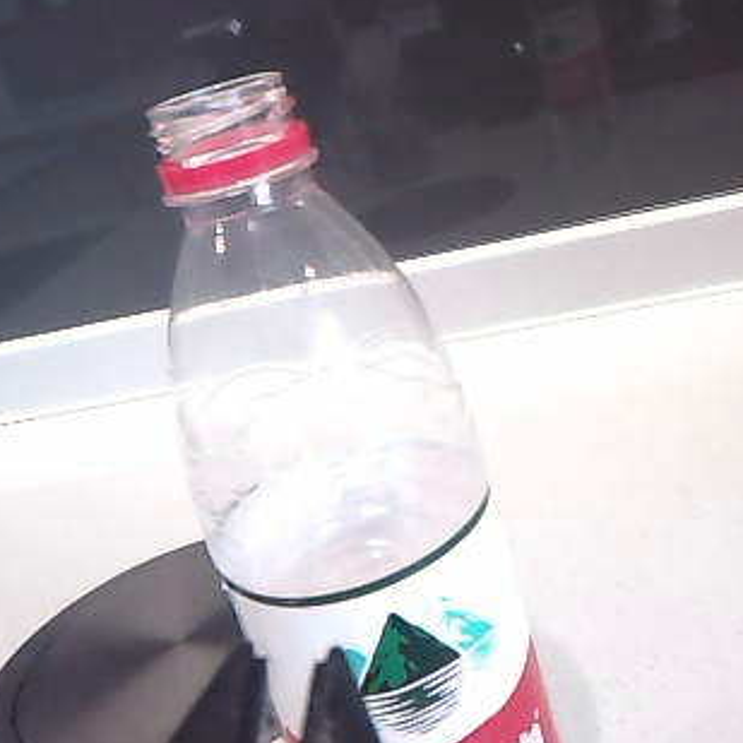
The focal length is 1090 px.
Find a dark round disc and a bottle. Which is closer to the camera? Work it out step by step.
Dark round disc: pixel (92, 696), depth: about 42.6 cm
Bottle: pixel (328, 438), depth: about 22.0 cm
Comparison: 22.0 < 42.6
Answer: bottle
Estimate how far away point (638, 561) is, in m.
0.43
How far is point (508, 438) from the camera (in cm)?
56.2
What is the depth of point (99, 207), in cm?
73.3
